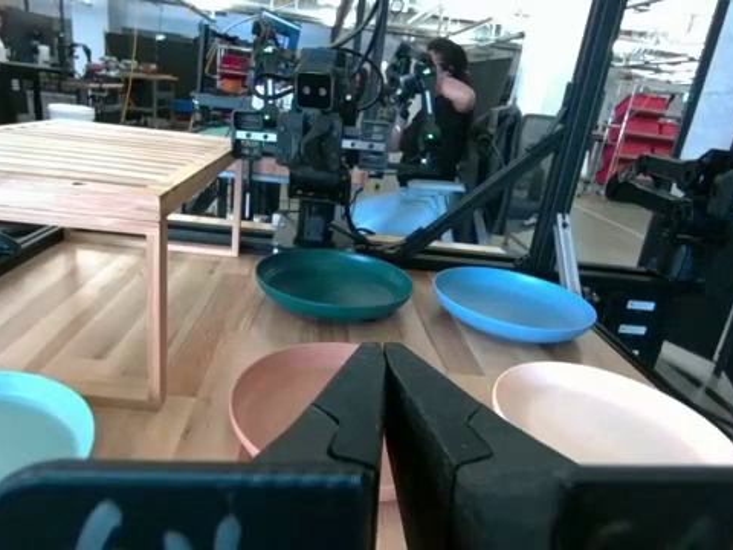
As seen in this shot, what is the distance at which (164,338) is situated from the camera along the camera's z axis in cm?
35.8

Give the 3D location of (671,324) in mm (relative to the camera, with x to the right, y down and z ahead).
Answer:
(607, 100, 1010)

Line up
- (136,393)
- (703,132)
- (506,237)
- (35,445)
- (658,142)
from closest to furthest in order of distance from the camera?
(35,445) < (136,393) < (506,237) < (703,132) < (658,142)

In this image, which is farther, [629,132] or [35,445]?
[629,132]

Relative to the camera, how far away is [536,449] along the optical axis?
6.3 centimetres

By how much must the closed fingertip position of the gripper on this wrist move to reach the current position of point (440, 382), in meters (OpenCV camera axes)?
(0.008, -0.002, -0.026)

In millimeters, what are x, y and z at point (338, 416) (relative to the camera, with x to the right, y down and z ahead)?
(-4, 20, 70)

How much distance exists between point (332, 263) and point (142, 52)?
478.5cm

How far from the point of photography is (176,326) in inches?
19.92

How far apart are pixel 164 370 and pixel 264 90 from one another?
1.230 ft

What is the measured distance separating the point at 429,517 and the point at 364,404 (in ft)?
0.061

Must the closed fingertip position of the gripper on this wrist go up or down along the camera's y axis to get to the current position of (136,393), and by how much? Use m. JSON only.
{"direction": "down", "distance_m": 0.075}

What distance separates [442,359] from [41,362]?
1.220 ft

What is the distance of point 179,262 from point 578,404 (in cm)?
52.2

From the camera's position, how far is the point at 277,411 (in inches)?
15.46

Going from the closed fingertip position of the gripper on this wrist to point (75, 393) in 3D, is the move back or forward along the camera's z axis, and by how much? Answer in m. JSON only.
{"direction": "forward", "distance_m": 0.234}

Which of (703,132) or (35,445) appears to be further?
(703,132)

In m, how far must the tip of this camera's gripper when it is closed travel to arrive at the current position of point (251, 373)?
0.323

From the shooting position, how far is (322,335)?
531 millimetres

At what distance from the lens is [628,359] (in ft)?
1.909

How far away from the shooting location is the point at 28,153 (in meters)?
0.393

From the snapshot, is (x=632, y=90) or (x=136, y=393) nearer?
(x=136, y=393)

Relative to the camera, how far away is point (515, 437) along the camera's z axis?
0.066m

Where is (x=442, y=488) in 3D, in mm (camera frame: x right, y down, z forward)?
(10, 28, 66)

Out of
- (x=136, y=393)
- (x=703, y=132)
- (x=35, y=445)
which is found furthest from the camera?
(x=703, y=132)

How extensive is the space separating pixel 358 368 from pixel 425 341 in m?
0.465

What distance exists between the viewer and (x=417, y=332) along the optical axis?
0.570 m
